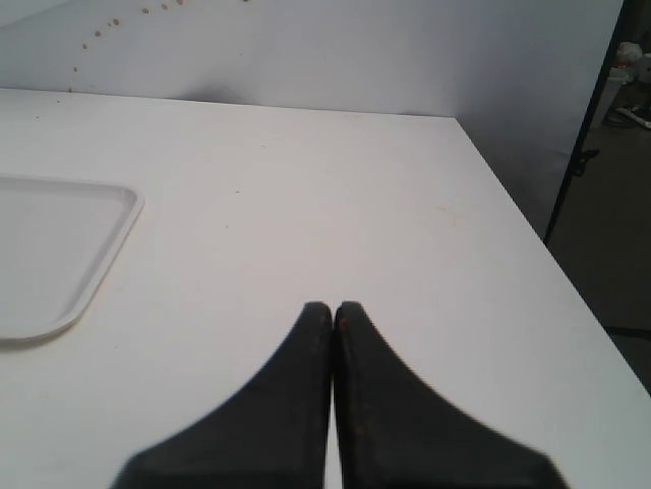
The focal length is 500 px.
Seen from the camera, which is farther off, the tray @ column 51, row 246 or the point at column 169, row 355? The tray @ column 51, row 246.
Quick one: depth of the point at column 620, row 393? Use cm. ~33.0 centimetres.
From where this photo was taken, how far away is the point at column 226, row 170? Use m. ~0.548 metres.
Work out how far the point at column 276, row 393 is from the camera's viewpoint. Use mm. ~76 millimetres.
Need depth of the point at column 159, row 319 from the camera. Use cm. ~35.1 centimetres.
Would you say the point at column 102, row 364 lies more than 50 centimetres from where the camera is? No.
